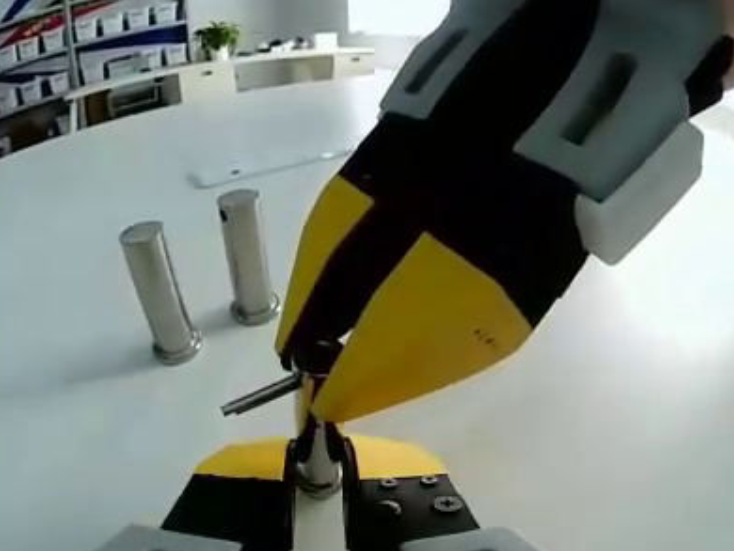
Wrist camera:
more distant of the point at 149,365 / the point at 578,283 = point at 578,283
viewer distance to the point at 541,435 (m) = 0.15
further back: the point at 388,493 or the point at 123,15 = point at 123,15
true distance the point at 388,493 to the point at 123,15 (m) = 5.45
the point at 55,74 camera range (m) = 3.22
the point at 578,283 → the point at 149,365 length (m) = 0.25
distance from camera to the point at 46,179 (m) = 0.41
